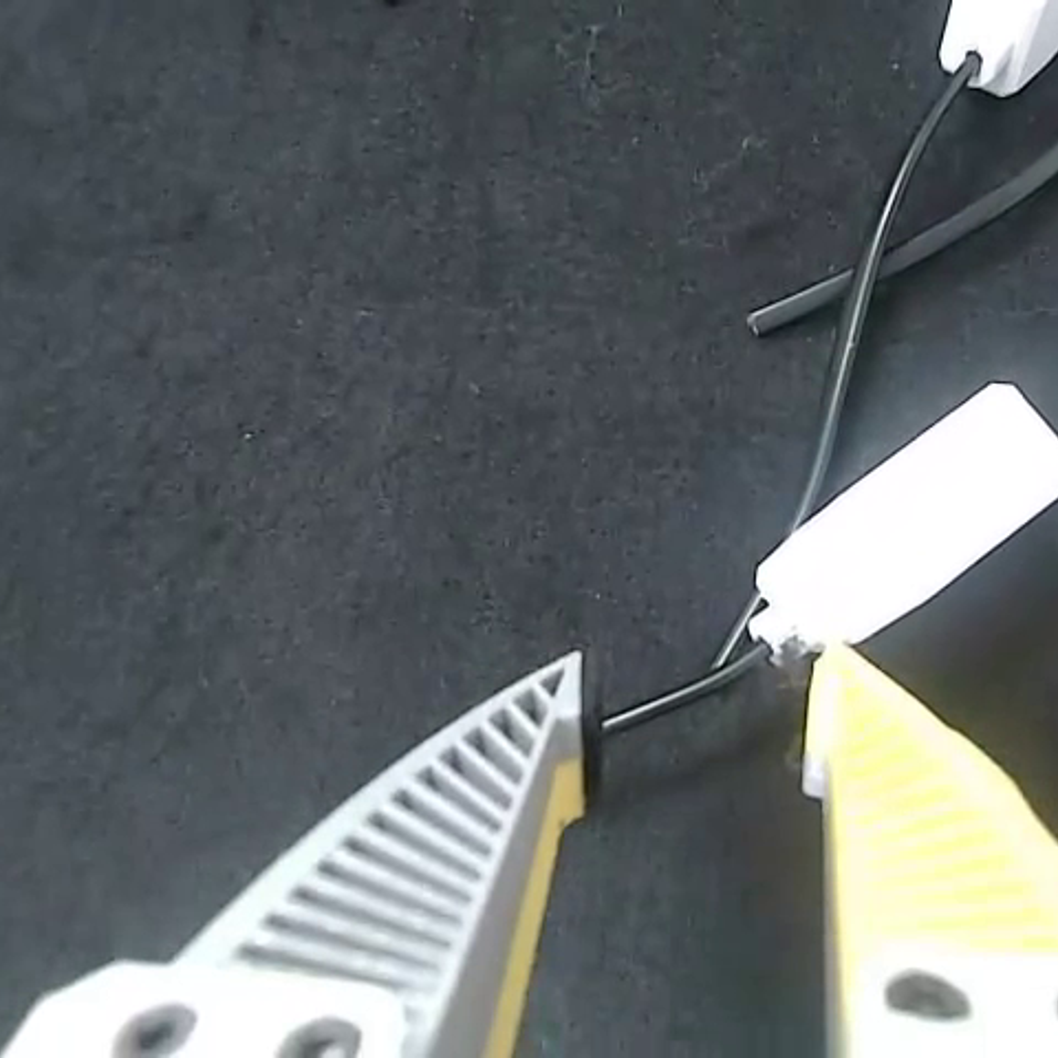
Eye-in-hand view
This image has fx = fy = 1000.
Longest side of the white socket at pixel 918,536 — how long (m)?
About 0.057 m
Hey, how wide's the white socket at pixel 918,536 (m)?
About 0.021 m
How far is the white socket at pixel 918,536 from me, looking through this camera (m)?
About 0.158 m
